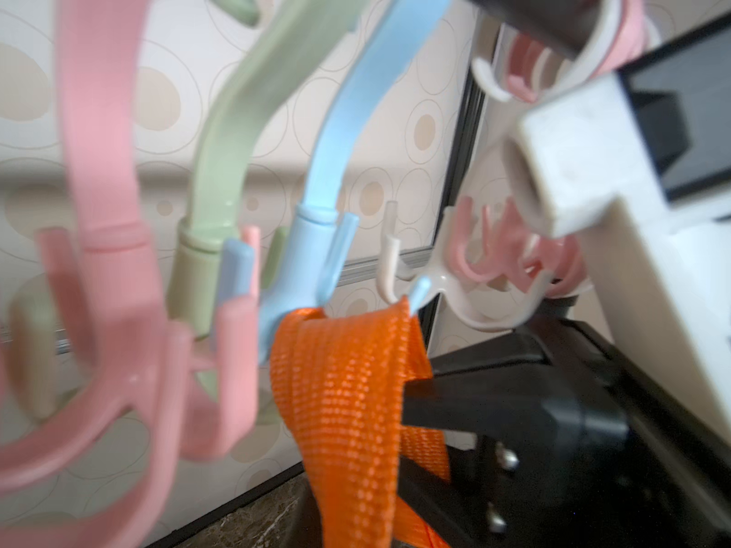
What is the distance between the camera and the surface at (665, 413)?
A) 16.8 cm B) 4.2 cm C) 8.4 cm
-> C
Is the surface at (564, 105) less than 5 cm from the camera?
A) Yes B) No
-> B
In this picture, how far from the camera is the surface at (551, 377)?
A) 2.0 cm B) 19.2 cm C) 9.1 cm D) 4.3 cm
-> C
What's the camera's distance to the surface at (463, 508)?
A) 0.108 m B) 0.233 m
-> A
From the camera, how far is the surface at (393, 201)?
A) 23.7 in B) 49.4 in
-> A
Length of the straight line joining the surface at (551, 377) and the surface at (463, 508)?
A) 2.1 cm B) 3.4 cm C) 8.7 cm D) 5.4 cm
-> D
